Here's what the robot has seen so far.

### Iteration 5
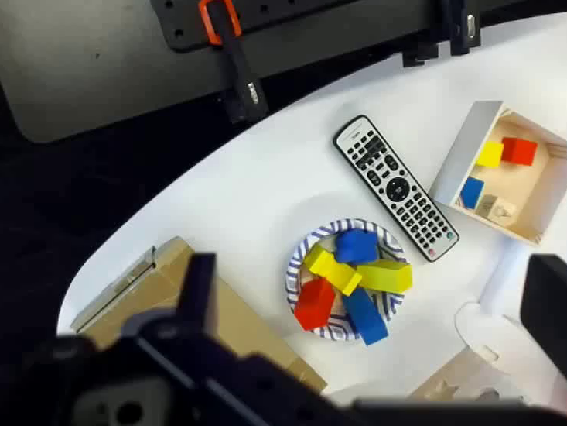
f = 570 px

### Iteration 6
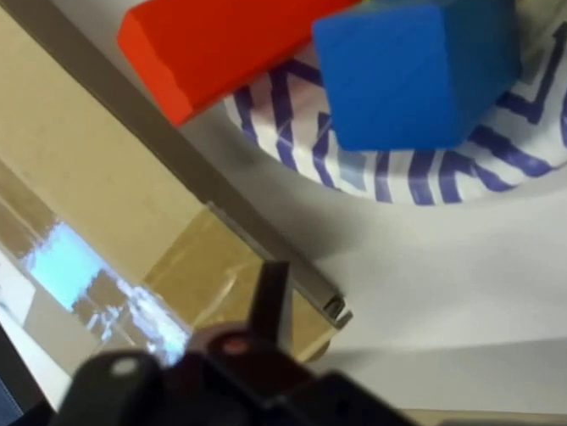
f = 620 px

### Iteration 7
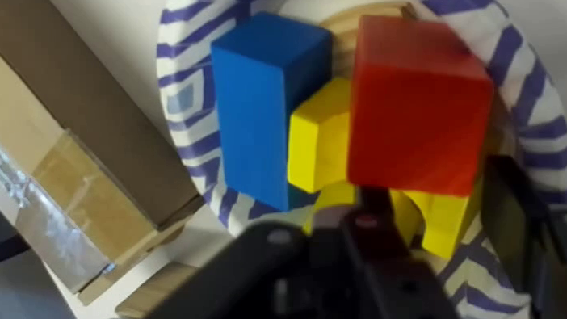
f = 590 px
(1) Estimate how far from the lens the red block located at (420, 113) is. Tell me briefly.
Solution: Roughly 139 mm.
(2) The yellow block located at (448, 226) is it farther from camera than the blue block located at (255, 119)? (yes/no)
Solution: no
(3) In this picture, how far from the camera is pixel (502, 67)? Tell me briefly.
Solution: Somewhere near 135 mm.
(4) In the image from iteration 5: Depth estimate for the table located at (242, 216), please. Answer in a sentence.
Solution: I'd estimate 678 mm.
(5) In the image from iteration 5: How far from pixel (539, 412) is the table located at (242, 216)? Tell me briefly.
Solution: Estimated: 590 mm.
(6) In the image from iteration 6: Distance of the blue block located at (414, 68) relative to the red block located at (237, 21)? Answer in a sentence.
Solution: The distance is about 56 mm.
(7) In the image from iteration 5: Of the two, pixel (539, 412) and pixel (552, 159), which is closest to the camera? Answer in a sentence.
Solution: Pixel (539, 412) is the nearer one.
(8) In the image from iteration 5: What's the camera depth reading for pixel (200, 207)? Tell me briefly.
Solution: 666 mm, roughly.
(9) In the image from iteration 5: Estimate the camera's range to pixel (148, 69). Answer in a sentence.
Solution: It's about 492 mm away.
